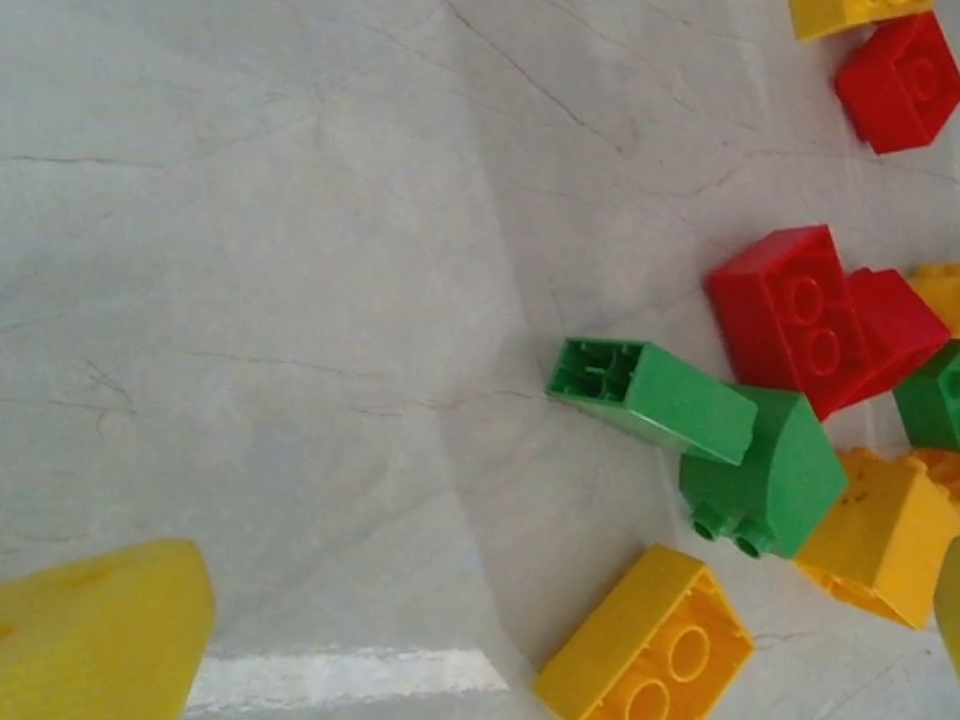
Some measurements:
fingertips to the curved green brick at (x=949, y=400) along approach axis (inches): 5.3
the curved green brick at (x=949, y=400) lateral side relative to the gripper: right
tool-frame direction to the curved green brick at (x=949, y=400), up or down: down
